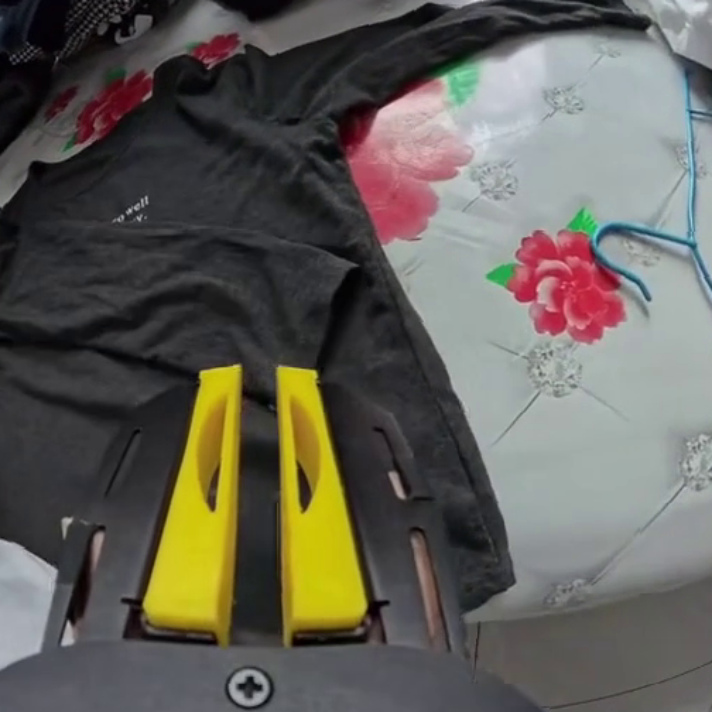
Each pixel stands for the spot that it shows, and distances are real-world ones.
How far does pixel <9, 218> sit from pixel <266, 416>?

roughly 18.8 inches

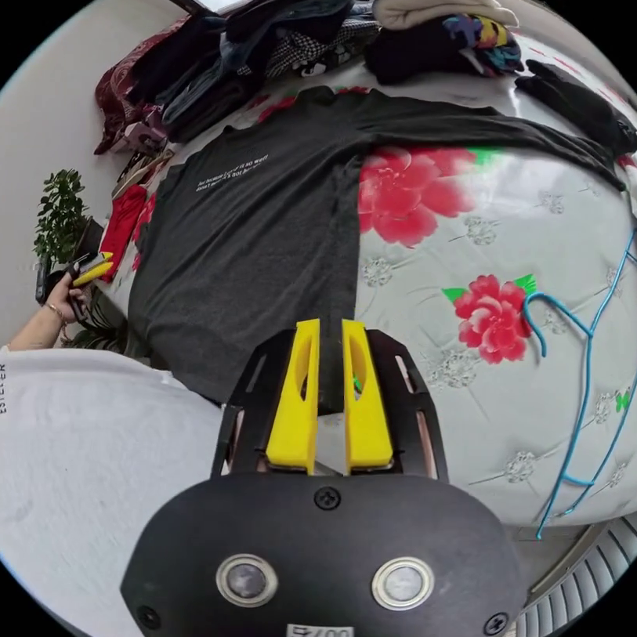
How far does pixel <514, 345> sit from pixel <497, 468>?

roughly 4.3 inches

